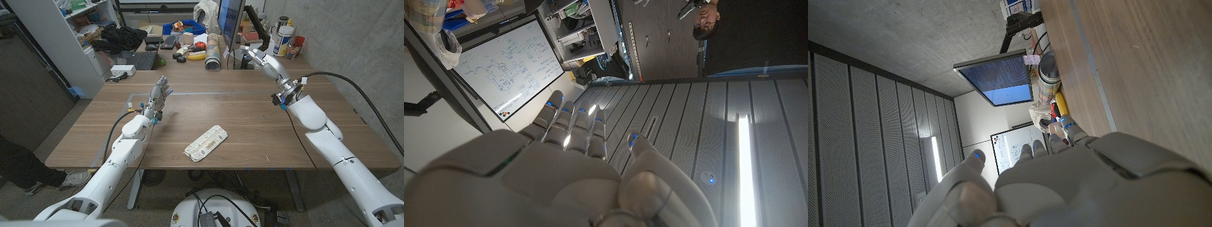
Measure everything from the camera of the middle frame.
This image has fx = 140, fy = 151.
Physically, the whiteboard at (x=508, y=66) is about 1.11 meters in length.
